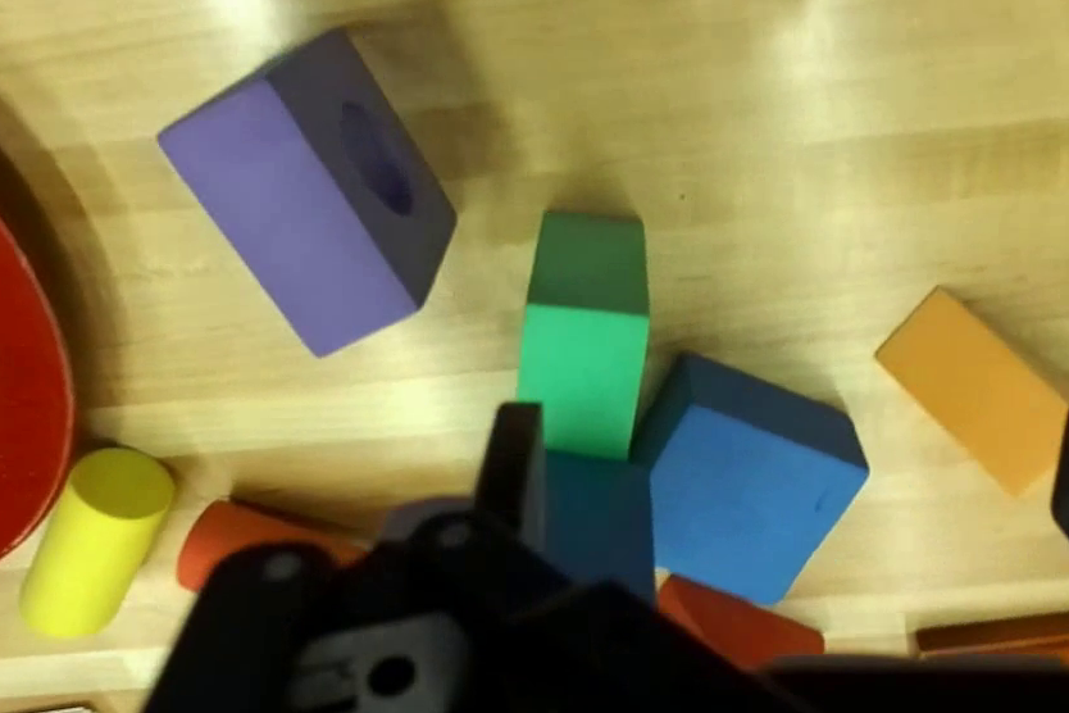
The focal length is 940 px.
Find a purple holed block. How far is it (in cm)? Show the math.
Location: (309, 195)
Opposite edges: (245, 78), (402, 319)
Size in the image = √((402 − 245)² + (319 − 78)²) = 288 px
True size ≈ 7.5 cm
Depth = focal length × true size / size in the image = 940 × 7.5 / 288 = 24.5 cm
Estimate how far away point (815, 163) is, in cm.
32.8
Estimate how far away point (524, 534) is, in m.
0.128
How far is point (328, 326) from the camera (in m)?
0.271
